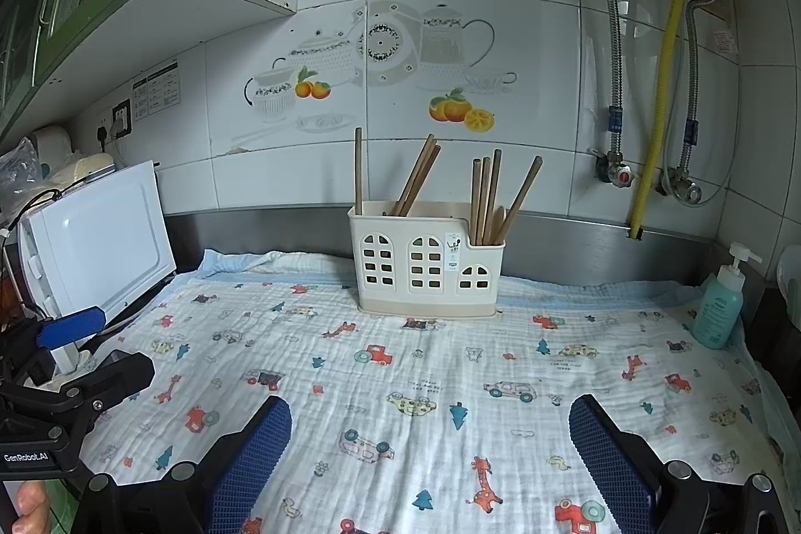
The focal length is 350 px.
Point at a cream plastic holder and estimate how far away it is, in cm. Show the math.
Pixel: (417, 263)
Edge pixels: (354, 258), (501, 260)
Span in pixels = √((501 - 354)² + (260 - 258)²) = 147 px
Physical span ≈ 18.7 cm
Distance from the camera = focal length · physical span / span in pixels = 350 · 18.7 / 147 = 44.5 cm
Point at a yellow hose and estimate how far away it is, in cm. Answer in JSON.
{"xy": [664, 64], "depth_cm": 31.7}
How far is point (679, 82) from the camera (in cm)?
34.3
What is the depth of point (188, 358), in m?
0.376
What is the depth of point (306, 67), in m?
0.447
